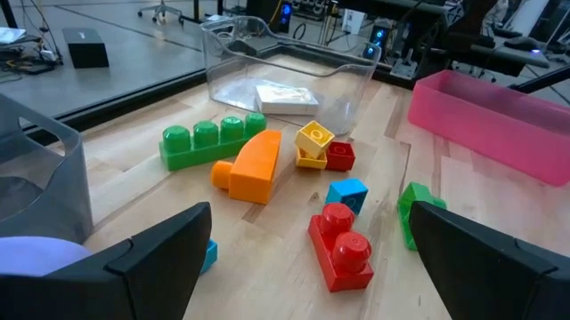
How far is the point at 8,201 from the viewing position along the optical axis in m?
0.232

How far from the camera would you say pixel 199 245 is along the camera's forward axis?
9.4 cm

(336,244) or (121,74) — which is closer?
(336,244)

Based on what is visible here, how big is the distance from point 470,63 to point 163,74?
2.447m

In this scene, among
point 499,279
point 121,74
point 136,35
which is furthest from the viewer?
point 136,35

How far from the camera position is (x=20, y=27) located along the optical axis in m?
2.644

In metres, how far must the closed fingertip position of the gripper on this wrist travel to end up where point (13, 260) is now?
0.125

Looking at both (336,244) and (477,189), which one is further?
(477,189)

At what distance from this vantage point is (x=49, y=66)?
2.401 metres

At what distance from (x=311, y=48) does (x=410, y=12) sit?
52.1 centimetres

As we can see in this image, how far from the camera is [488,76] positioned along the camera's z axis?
98.7cm

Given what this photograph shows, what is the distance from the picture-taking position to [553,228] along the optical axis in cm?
31.6

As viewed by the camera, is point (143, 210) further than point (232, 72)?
No

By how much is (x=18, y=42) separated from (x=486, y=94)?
336.5 cm

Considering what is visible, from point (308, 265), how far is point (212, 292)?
0.075 metres

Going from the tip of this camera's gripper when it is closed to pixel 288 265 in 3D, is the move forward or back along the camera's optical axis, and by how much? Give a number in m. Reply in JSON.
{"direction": "forward", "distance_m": 0.116}

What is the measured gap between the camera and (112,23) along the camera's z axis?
3.640 m

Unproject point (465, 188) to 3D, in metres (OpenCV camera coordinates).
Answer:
(0.221, 0.031, 0.357)

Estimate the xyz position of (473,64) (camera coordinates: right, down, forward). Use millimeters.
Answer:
(632, -336, 973)

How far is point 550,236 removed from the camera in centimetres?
30.5

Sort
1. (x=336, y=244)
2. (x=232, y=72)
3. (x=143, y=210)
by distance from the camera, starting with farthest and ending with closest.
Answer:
1. (x=232, y=72)
2. (x=143, y=210)
3. (x=336, y=244)

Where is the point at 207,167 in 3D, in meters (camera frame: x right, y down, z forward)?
(-0.087, 0.005, 0.312)

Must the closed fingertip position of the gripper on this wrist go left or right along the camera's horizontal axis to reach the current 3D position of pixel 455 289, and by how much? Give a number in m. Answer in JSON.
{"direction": "right", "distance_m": 0.039}

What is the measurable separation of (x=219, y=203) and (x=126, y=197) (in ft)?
0.269

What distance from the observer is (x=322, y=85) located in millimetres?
383

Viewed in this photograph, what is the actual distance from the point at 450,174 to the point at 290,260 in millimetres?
265

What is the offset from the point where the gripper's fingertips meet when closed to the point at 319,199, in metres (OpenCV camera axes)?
(0.022, 0.018, 0.186)
